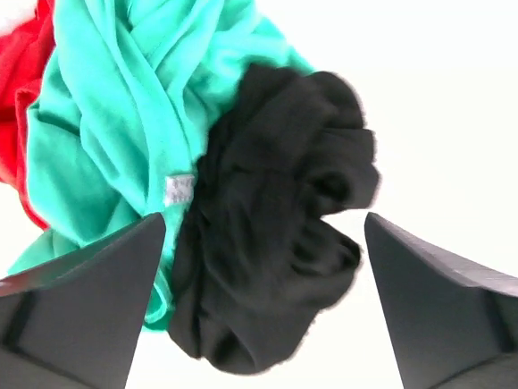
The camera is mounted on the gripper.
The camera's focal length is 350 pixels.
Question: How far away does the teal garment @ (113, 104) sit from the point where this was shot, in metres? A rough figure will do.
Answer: 0.18 m.

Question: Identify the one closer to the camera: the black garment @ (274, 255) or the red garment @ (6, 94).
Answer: The black garment.

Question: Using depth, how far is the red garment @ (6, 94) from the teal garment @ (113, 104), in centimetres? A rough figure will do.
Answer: 11 cm.

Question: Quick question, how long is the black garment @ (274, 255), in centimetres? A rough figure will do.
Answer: 19 cm.

